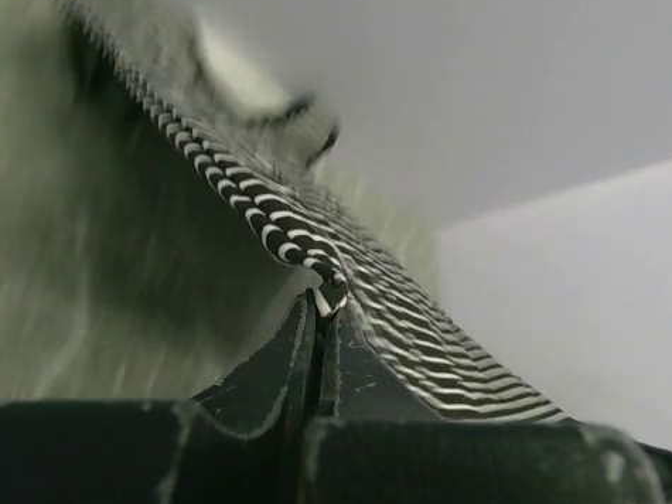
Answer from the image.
From the lens, the spot at [166, 377] is about 437mm away.
Weighing the spot at [497, 41] against the spot at [61, 316] for camera distance, the nearer is the spot at [61, 316].
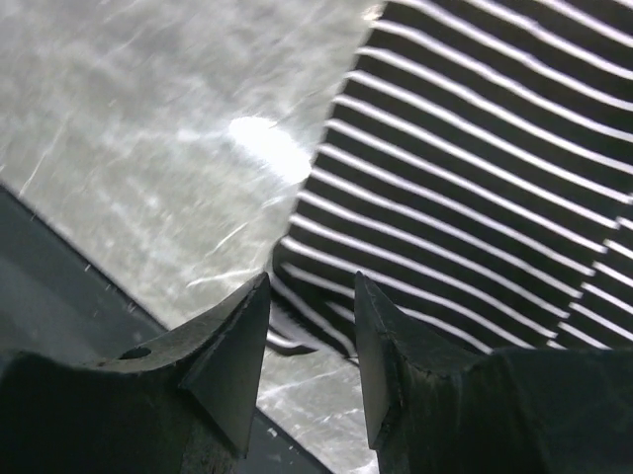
From the lens, the spot at [516, 240] is about 164mm away.
Weighing the spot at [389, 161] against the spot at [60, 124] for camera distance, the nearer is the spot at [389, 161].
